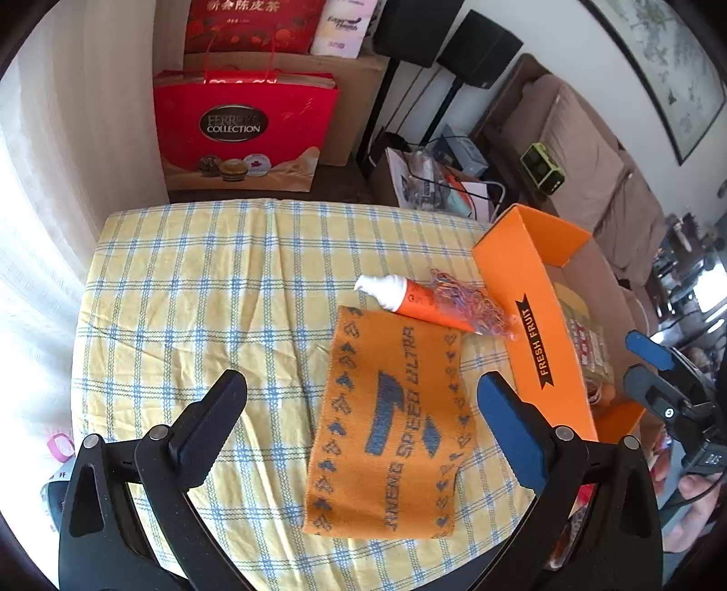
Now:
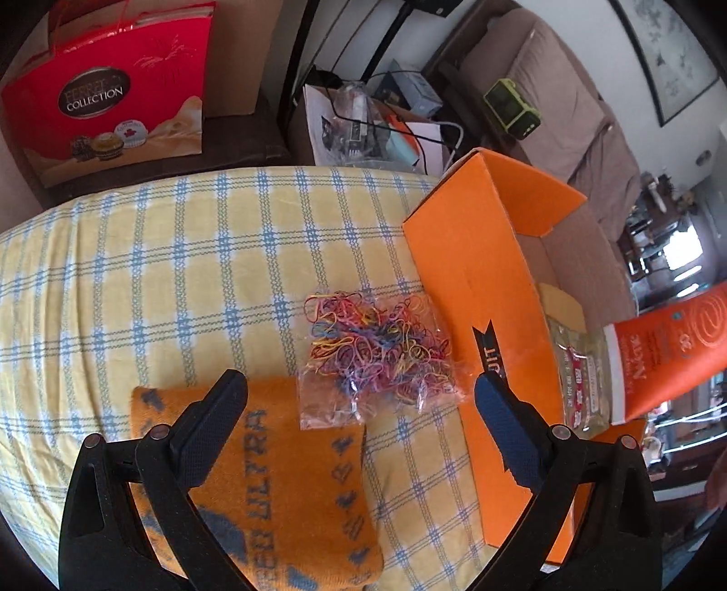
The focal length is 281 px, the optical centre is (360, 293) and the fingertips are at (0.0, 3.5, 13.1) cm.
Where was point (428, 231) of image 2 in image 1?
[487, 254]
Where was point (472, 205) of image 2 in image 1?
[513, 241]
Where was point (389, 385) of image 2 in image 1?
[473, 316]
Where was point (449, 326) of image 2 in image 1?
[502, 306]
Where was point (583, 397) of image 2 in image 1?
[587, 349]
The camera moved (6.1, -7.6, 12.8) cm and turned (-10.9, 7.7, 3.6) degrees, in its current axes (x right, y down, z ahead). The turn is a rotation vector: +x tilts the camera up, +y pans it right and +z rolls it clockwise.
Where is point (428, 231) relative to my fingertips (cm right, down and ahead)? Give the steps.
Match in image 1: (487, 254)
Lens distortion: too large to triangulate
Depth ≈ 19.3 cm
Right of the camera ≈ 4.8 cm
Down from the camera ≈ -4.4 cm
Offset = (right, down, depth) - fingertips = (4.8, -4.4, 19.3) - (0.0, 3.5, 13.1) = (4.8, -7.9, 6.2) cm
If I closed now, would that point be between the fingertips? no
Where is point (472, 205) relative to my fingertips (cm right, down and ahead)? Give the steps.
Match in image 1: (513, 241)
Lens distortion: too large to triangulate
Depth ≈ 15.1 cm
Right of the camera ≈ 6.6 cm
Down from the camera ≈ -5.2 cm
Offset = (right, down, depth) - fingertips = (6.6, -5.2, 15.1) - (0.0, 3.5, 13.1) = (6.6, -8.7, 2.0) cm
If I closed now, would that point be between the fingertips? no
